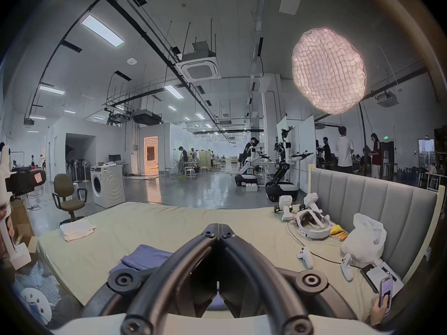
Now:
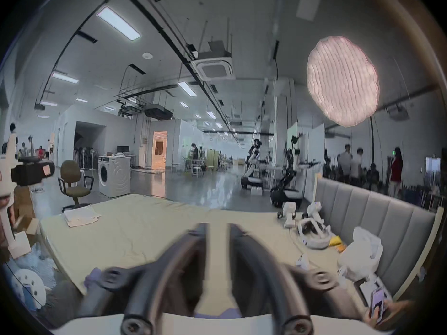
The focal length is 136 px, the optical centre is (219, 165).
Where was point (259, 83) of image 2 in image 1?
[246, 81]
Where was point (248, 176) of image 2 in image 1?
[242, 174]
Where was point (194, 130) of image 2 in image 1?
[184, 132]
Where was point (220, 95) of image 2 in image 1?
[207, 95]
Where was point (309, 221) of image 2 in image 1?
[307, 213]
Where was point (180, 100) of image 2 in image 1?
[167, 104]
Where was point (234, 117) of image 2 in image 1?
[223, 117]
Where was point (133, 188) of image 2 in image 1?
[128, 196]
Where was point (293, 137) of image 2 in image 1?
[283, 131]
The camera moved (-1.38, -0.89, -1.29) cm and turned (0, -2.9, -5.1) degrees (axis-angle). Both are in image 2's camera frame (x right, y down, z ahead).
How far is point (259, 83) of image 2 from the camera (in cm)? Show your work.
In image 1: (246, 81)
Lens distortion: too large to triangulate
Depth ≈ 620.5 cm
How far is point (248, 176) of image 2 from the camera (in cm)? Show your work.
In image 1: (242, 174)
Lens distortion: small
Corrected for the turn = (242, 174) rotated by (0, 2.9, 5.1) degrees = (248, 176)
Parallax in x = 248 − 248 = 0 px, too small to triangulate
Depth ≈ 423.7 cm
